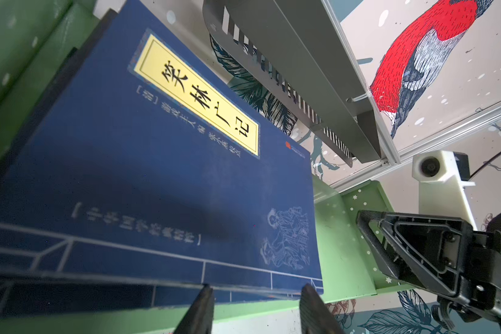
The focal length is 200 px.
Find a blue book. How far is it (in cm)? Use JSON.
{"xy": [153, 186], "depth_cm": 9.3}
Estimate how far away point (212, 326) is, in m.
0.089
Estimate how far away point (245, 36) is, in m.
0.191
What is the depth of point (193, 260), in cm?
9.6
